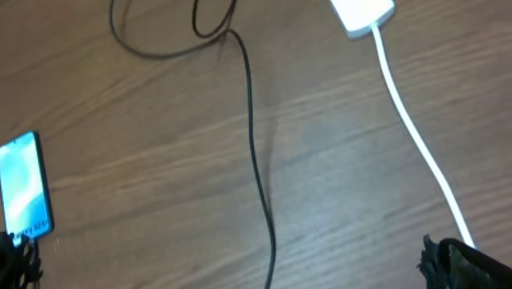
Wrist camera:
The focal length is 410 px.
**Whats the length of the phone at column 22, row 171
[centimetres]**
It measures roughly 15.3 cm.

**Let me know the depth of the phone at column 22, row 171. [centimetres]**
Maybe 60.5 cm.

